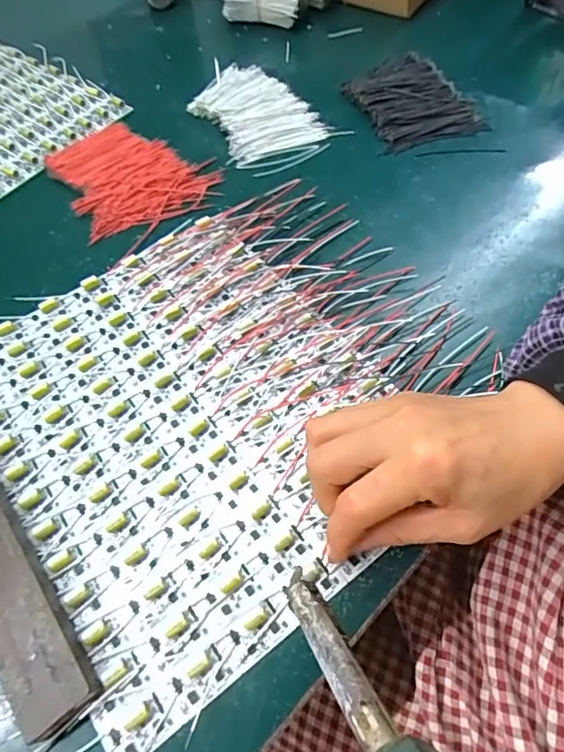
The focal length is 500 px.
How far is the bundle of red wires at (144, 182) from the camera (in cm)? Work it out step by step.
Endpoints: (89, 238), (221, 174)
Physical size ~ 13.6 cm
Size in pixels = sqrt((221 - 89)**2 + (238 - 174)**2) = 147 px
Distance from the camera = focal length * physical size / size in pixels = 500 * 13.6 / 147 = 46.3 cm
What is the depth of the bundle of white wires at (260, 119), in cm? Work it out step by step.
Endpoints: (217, 70), (326, 148)
Physical size ~ 13.6 cm
Size in pixels = sqrt((326 - 217)**2 + (148 - 70)**2) = 134 px
Distance from the camera = focal length * physical size / size in pixels = 500 * 13.6 / 134 = 50.7 cm
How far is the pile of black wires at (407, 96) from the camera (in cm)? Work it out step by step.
Endpoints: (342, 87), (489, 128)
Physical size ~ 15.1 cm
Size in pixels = sqrt((489 - 342)**2 + (128 - 87)**2) = 153 px
Distance from the camera = focal length * physical size / size in pixels = 500 * 15.1 / 153 = 49.3 cm
